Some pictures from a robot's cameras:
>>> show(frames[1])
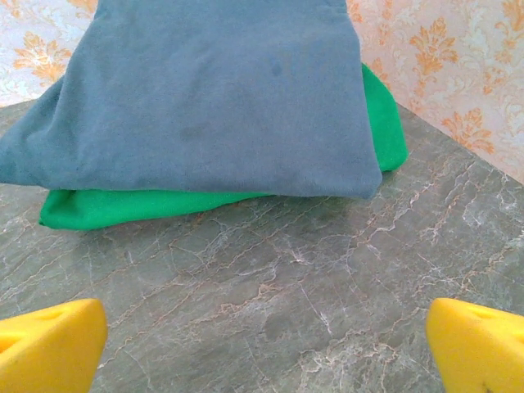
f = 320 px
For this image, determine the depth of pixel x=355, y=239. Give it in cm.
about 20.0 cm

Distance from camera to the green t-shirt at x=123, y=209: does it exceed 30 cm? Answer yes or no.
no

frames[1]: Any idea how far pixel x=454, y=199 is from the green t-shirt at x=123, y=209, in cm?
about 21.6 cm

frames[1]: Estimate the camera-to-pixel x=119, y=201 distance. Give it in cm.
about 19.2 cm

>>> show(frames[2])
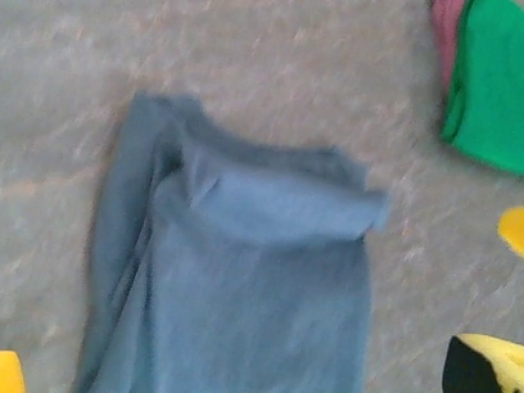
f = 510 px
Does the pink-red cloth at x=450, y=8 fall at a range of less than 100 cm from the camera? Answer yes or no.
yes

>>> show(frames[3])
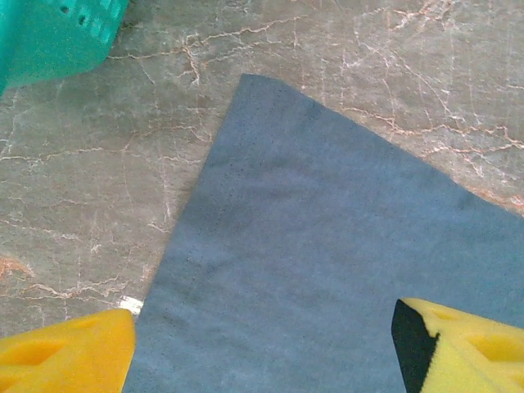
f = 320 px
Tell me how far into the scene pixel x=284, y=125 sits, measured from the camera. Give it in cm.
about 15.3 cm

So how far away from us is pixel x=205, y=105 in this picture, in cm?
about 15.1 cm

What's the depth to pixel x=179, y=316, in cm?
about 17.0 cm

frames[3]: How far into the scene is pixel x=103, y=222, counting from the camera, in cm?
about 16.1 cm

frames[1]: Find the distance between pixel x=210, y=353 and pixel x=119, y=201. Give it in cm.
about 10.2 cm

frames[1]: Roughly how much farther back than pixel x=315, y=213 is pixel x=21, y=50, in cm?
about 13.4 cm

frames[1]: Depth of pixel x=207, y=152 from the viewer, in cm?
about 18.7 cm

